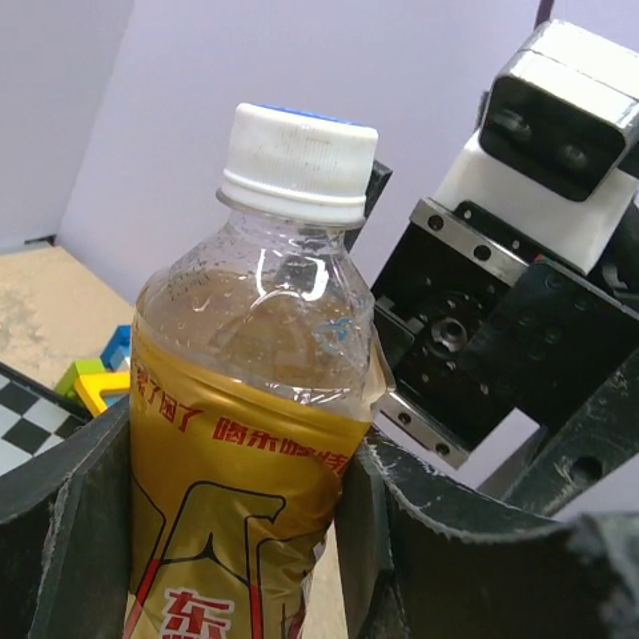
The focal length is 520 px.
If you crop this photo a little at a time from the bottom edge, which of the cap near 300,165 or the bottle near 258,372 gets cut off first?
The bottle.
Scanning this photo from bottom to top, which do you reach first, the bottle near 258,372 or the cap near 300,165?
The bottle.
